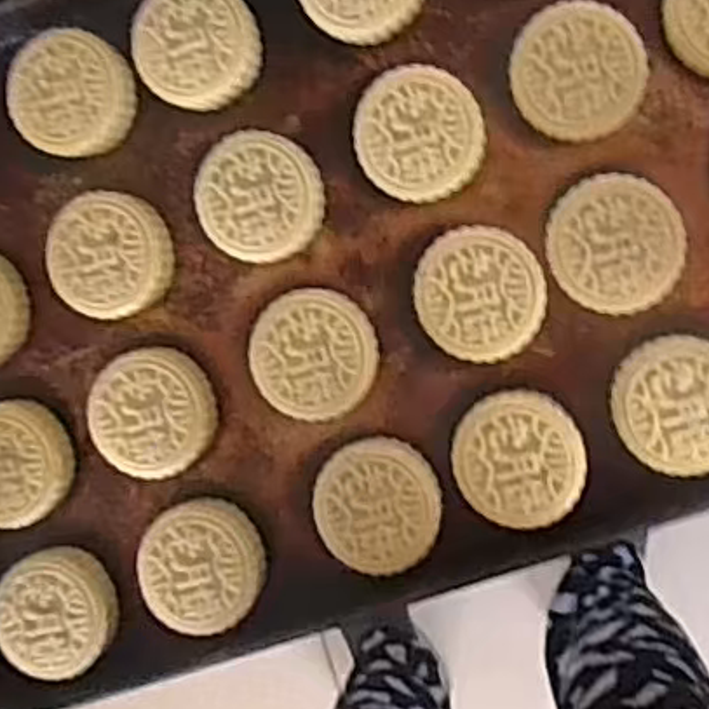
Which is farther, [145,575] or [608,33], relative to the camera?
[145,575]

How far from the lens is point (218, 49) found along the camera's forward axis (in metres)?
0.538

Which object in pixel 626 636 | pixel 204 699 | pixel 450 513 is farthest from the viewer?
pixel 204 699

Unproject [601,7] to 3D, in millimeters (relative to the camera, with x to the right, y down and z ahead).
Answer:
(131, -183, 498)

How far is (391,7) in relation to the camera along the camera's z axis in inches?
20.59

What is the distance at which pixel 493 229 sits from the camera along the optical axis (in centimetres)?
52.1

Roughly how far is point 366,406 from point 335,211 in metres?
0.114

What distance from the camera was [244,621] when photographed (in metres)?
0.578

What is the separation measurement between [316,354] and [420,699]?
66.1 centimetres

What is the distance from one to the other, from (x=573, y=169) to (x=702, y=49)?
0.302 ft

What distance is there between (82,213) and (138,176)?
41 millimetres

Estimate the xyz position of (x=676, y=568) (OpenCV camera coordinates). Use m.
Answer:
(0.407, 0.269, 1.246)

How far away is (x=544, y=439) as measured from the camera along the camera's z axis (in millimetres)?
526

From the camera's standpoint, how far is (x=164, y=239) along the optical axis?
0.570 m

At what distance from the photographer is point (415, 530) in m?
0.549

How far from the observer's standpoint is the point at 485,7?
0.534m

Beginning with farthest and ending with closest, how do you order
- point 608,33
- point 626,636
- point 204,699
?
point 204,699 → point 626,636 → point 608,33

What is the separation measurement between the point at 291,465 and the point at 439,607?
87.3 cm

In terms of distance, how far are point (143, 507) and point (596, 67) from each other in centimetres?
36.5

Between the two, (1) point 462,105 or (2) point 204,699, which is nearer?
(1) point 462,105

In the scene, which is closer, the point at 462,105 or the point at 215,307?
the point at 462,105

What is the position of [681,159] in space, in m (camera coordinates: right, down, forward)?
(0.178, -0.106, 0.516)

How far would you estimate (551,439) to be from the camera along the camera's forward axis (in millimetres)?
526
